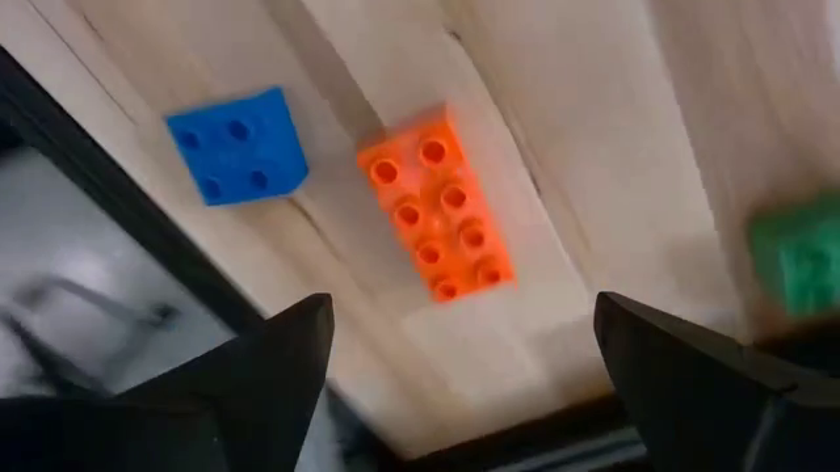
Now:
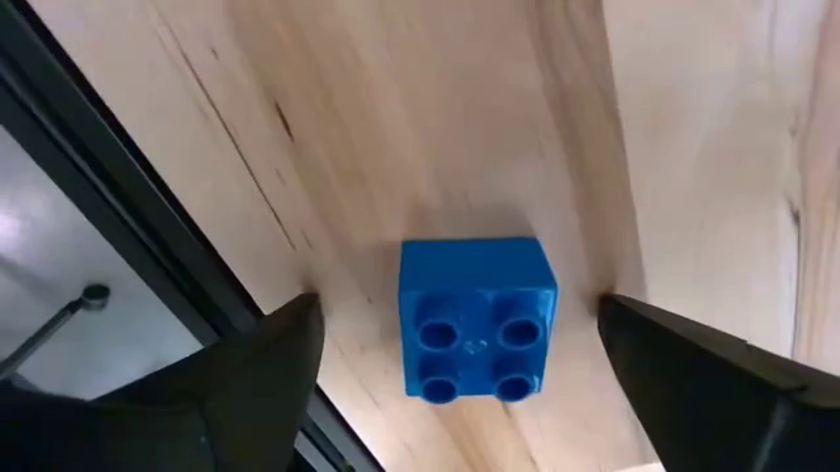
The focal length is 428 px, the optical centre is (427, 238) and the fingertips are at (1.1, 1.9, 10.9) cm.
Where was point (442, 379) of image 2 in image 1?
[206, 178]
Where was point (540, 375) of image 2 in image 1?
[277, 165]
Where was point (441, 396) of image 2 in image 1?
[213, 192]
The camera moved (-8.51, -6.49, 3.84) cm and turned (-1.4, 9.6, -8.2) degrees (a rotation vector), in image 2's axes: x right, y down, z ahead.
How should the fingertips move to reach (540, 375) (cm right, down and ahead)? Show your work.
Match in image 1: (277, 165)
Lens distortion: small
Without the rotation = (277, 165) rotated by (1.4, -9.6, 8.2) degrees = (204, 120)
Parallax in x = 204 - 540 = -336 px
Pixels from centre = 204 - 427 = -223 px
Depth = (focal length * move right - pixels from centre * move ahead) / parallax = (428 * (-8.51) - (-223) * 3.84) / (-336) = (-3642.28 - (-856.32)) / (-336) = -2785.96 / (-336) = 8.3 cm
Right of the camera = (x - centre x) * depth / focal length = (540 - 427) * 8.3 / 428 = 2.2 cm
Down from the camera = (y - centre y) * depth / focal length = (375 - 238) * 8.3 / 428 = 2.7 cm
From the fingertips = (right, down, depth) - fingertips = (2.2, 2.7, 8.3) - (1.1, 1.9, 10.9) = (1.1, 0.8, -2.6) cm
Between the fingers? maybe
